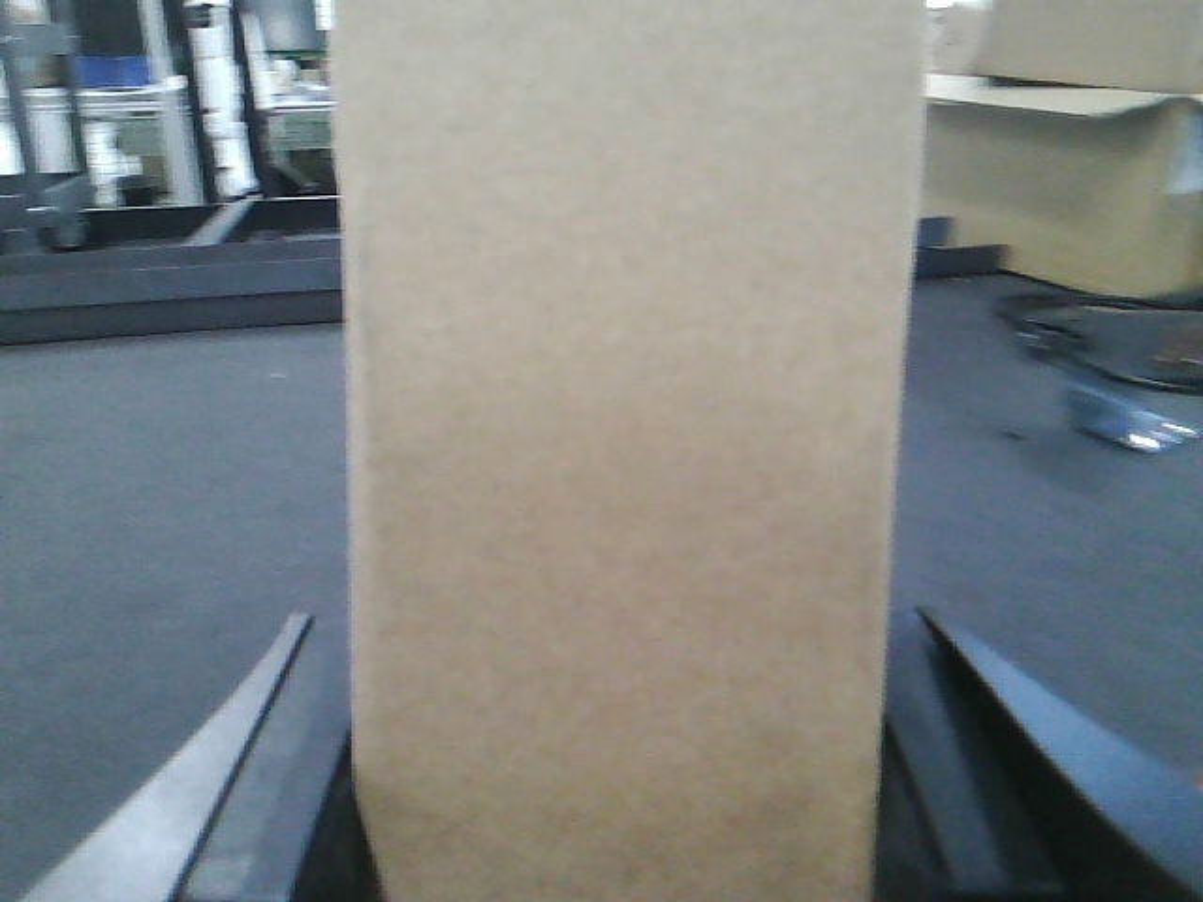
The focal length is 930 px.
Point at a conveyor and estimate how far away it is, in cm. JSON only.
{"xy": [168, 470], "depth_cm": 77.5}
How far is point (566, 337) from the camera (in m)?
0.083
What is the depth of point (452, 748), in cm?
8.8
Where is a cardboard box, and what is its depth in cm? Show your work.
Position in the image: (621, 435)
Edges: (348, 451), (895, 451)
Span in the image = 895 - 348 = 547 px
Physical span: about 5.1 cm
Distance from the camera = focal length * physical span / span in the image = 930 * 5.1 / 547 = 8.7 cm
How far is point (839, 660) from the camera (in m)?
0.088
